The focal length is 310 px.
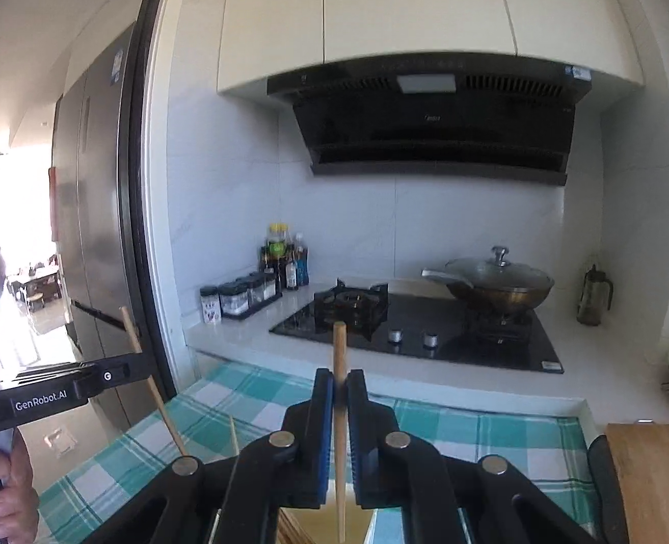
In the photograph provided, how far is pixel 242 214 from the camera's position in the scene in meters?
1.062

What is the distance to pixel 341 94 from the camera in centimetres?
84.8

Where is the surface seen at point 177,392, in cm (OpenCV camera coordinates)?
(-49.3, 36.6, 83.4)

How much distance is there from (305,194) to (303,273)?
317mm

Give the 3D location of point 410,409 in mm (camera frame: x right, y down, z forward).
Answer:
(152, 272, 567)

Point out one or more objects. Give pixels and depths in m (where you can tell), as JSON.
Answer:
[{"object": "black gas hob", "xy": [418, 324], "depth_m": 0.845}, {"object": "lidded wok", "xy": [496, 281], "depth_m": 0.674}, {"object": "wooden cutting board", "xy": [665, 491]}]

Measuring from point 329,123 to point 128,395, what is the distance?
4.354 ft

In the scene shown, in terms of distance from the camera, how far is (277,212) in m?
1.267

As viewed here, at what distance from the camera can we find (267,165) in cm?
116.3

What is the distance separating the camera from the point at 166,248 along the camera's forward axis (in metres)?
0.762

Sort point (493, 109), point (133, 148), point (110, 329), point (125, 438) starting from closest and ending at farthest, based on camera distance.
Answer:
point (125, 438) < point (133, 148) < point (493, 109) < point (110, 329)

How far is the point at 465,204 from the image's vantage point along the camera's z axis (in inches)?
39.51

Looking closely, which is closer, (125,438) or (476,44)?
(125,438)

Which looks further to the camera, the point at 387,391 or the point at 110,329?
the point at 110,329

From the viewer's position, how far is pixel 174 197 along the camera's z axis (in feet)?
2.535

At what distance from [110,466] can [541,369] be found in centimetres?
90.2

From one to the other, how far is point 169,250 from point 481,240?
99.1cm

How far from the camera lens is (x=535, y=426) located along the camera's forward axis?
0.460m
